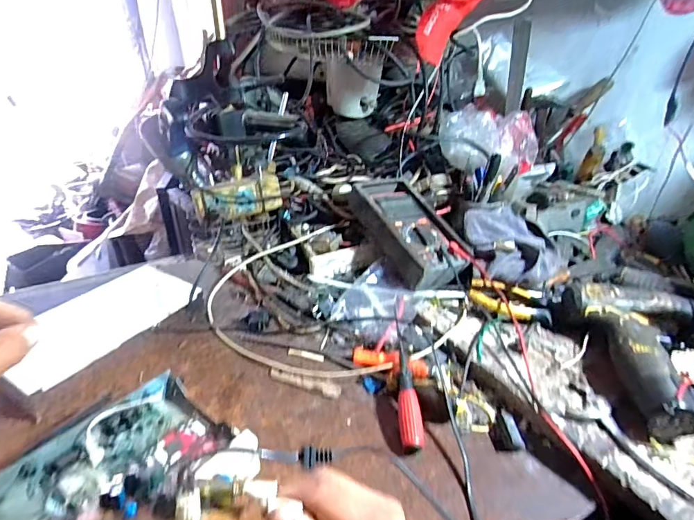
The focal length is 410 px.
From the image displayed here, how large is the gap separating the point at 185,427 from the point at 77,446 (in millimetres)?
95

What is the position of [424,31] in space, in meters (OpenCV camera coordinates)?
(0.137, -0.401, 0.715)

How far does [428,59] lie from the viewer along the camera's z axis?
732 mm

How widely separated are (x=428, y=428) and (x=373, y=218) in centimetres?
32.9

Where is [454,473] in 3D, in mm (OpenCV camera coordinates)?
(103, 205, 398)

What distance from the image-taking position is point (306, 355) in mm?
523

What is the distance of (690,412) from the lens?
1.213 feet

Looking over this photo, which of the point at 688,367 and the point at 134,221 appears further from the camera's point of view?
the point at 134,221

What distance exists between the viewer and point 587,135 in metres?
0.88

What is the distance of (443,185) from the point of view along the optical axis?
2.677ft

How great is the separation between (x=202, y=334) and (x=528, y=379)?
16.12 inches

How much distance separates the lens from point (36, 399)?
17.87 inches

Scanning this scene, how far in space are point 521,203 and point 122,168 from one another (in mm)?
2162

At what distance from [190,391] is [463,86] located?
0.85 meters

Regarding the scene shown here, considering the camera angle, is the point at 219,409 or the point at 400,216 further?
the point at 400,216

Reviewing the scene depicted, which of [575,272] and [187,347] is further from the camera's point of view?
[575,272]

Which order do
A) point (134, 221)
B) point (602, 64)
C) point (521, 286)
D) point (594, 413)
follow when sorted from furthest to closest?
point (134, 221)
point (602, 64)
point (521, 286)
point (594, 413)

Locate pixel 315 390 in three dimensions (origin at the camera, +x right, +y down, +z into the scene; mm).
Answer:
(-36, 151, 476)

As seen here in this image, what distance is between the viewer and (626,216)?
0.89m

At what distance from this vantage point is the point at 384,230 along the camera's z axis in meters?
0.63

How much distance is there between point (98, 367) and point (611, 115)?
3.417ft

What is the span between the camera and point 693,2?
72.9cm

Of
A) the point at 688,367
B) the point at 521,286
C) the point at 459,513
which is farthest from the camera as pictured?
the point at 521,286
